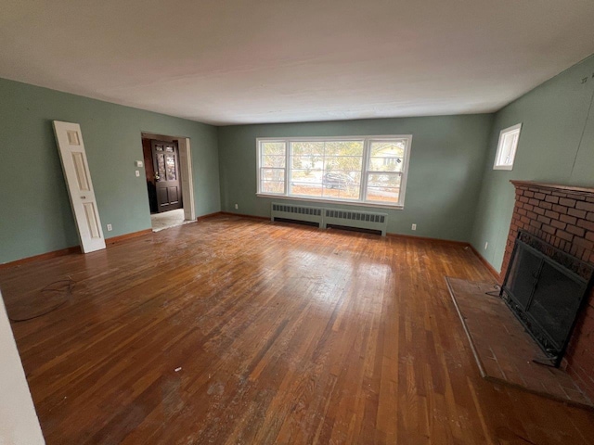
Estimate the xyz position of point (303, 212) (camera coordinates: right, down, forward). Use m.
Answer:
(0.15, -0.24, 5.84)

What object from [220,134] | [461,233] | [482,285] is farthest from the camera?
[220,134]

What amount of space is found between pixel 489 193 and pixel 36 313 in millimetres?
5988

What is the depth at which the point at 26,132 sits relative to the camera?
3213 mm

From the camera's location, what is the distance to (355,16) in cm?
157

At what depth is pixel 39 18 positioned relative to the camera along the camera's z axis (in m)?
1.64

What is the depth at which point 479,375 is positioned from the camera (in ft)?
5.77

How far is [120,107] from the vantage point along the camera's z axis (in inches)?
166

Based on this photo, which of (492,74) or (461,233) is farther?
(461,233)

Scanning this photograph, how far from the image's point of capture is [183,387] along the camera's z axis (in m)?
1.61

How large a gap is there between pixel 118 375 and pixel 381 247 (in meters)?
4.06

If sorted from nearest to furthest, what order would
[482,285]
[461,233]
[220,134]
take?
[482,285]
[461,233]
[220,134]

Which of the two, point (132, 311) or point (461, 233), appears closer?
point (132, 311)

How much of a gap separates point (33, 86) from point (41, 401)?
3852 millimetres

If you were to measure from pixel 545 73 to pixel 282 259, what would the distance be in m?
3.69

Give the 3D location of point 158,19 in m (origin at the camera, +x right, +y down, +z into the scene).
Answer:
(-0.95, -1.38, 1.65)

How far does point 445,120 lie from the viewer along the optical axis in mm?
4445

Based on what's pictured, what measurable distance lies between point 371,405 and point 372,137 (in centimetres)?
465

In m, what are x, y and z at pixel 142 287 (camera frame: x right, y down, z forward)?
(-1.81, 0.77, 2.84)

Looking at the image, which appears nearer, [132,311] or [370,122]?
[132,311]

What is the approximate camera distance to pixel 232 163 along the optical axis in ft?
21.4

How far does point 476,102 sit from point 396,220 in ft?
7.81

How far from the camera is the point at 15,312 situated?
2322 millimetres
